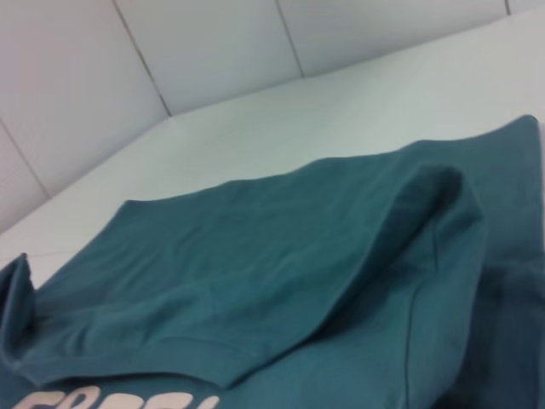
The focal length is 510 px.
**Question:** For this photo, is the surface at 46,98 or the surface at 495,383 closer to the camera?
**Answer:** The surface at 495,383.

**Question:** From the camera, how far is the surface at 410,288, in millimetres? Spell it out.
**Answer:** Three hundred thirty-eight millimetres.

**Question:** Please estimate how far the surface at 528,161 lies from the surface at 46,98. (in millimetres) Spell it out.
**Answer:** Nine hundred twenty-five millimetres.

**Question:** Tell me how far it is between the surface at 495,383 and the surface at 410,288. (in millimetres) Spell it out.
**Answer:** Eighty-seven millimetres.

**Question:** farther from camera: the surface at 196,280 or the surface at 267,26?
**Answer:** The surface at 267,26.

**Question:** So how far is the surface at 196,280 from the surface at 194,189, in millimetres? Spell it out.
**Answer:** Two hundred sixty-eight millimetres.

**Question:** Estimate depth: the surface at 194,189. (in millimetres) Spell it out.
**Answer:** Seven hundred seven millimetres.

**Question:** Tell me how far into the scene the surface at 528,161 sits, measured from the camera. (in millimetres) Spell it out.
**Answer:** Four hundred thirty-two millimetres.

